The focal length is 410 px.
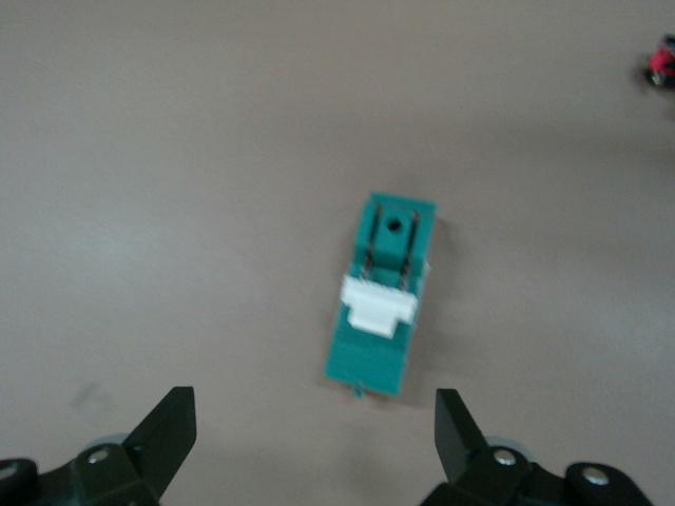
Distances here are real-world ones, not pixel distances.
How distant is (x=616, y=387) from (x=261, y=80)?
328 mm

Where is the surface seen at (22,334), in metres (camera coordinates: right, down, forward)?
(-0.226, 0.055, 0.287)

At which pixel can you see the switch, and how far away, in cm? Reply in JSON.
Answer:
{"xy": [381, 300], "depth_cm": 21.3}

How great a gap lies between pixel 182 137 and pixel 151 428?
10.11 inches

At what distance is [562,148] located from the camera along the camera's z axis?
28.4 centimetres

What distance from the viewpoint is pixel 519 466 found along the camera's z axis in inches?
3.94

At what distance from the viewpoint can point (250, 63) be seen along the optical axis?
0.336 meters

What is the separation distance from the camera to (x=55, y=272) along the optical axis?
11.76 inches

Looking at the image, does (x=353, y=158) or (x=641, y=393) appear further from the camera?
(x=353, y=158)

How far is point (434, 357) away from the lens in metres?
0.252

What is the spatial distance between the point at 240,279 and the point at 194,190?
0.082 meters

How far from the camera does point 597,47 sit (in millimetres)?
304

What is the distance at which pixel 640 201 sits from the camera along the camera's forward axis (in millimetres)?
267

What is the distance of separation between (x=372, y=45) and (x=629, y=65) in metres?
0.190

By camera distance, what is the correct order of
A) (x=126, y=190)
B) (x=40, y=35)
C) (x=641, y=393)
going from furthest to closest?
(x=40, y=35)
(x=126, y=190)
(x=641, y=393)

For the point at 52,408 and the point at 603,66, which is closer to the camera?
the point at 52,408

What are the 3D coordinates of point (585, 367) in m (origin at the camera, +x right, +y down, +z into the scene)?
(0.146, 0.065, 0.241)

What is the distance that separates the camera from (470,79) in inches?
12.14
